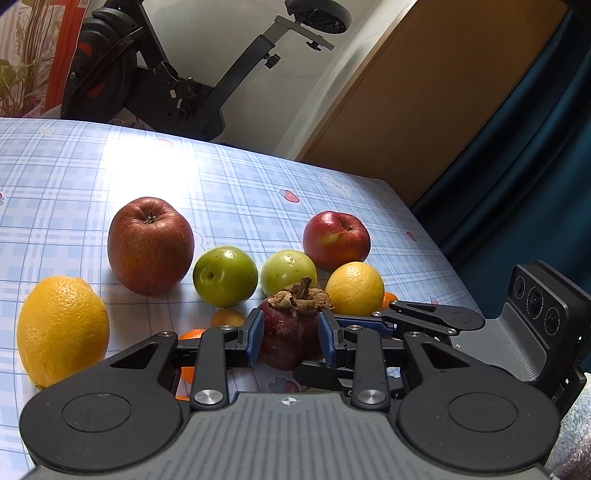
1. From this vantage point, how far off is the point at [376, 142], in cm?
57.7 cm.
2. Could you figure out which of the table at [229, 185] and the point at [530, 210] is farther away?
The point at [530, 210].
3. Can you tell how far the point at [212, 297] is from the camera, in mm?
180 mm.
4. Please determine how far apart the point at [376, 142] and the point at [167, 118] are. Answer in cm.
76.5 cm.
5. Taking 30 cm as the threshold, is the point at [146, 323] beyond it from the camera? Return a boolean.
False
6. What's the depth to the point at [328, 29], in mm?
636 mm.
